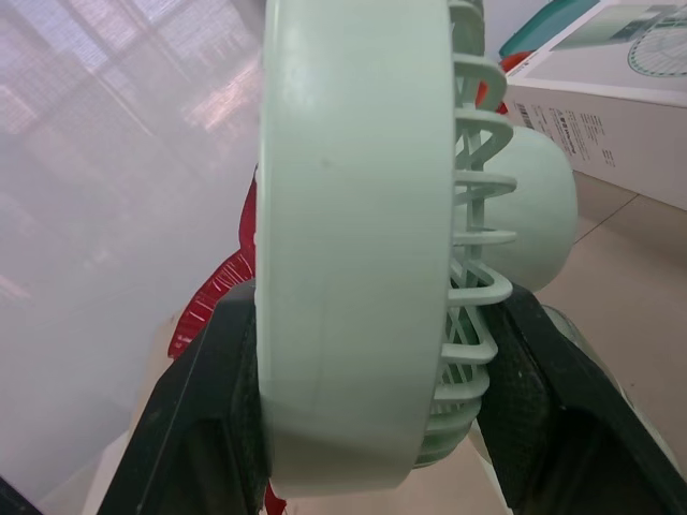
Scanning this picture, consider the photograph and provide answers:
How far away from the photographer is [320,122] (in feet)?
0.18

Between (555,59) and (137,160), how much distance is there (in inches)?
23.89

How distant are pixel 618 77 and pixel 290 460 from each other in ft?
1.07

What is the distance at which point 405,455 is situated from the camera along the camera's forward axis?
6.5 cm

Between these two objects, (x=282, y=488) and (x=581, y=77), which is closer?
(x=282, y=488)

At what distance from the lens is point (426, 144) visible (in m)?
0.06

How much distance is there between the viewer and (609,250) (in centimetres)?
29.2

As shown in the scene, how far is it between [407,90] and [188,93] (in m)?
0.70

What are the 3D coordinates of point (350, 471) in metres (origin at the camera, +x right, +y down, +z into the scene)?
(0.001, 0.035, 0.068)

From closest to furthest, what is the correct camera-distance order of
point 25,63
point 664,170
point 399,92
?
point 399,92 < point 664,170 < point 25,63

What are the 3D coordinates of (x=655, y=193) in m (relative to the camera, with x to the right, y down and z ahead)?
(0.220, -0.045, 0.295)

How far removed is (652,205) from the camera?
11.81 inches

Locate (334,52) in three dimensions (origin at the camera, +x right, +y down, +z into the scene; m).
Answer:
(-0.002, -0.028, 0.058)

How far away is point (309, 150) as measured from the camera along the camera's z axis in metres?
0.06

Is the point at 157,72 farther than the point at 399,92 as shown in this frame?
Yes

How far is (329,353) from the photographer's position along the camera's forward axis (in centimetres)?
5.7

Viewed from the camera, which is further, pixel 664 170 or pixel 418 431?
pixel 664 170

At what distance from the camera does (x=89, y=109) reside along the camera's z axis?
0.64 meters

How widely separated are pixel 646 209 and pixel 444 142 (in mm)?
317

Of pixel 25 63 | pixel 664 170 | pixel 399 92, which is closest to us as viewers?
pixel 399 92

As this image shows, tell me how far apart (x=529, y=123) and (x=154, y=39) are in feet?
1.84

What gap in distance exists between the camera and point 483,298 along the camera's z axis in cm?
6.6
